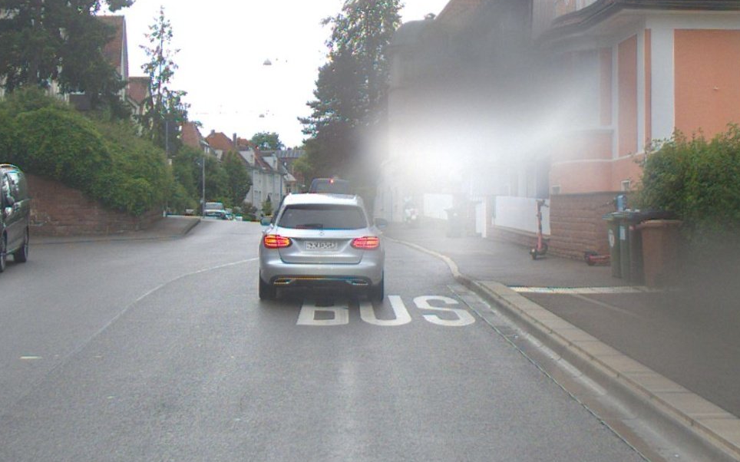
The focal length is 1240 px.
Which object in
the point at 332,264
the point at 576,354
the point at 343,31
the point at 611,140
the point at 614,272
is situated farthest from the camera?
the point at 343,31

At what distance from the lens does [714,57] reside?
28.3 m

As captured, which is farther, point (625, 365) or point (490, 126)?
point (490, 126)

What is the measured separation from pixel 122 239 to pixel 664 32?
15929 millimetres

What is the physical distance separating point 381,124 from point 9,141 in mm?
33389

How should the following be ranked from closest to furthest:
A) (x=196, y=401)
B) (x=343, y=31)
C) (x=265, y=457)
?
(x=265, y=457), (x=196, y=401), (x=343, y=31)

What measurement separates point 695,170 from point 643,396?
949 cm

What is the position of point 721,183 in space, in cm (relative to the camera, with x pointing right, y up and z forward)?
(486, 63, 1716)

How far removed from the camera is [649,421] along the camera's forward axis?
854 cm

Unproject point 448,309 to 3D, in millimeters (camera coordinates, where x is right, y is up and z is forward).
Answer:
(1027, -983, 16313)

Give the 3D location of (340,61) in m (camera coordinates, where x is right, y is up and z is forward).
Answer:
(-1.62, 9.01, 68.59)

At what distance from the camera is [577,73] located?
31.6 m

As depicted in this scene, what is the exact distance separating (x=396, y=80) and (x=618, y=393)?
2074 inches

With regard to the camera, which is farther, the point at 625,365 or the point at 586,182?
the point at 586,182

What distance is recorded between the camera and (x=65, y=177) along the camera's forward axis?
129 ft

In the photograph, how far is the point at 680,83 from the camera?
1112 inches

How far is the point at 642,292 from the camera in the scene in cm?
1677

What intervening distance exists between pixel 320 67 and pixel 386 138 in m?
6.60

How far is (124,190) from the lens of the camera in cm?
3923

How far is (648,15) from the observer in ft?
92.3

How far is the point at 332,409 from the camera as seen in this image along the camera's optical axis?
9.03 metres

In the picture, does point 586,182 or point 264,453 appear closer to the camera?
point 264,453

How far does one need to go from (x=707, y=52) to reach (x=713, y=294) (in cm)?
1316
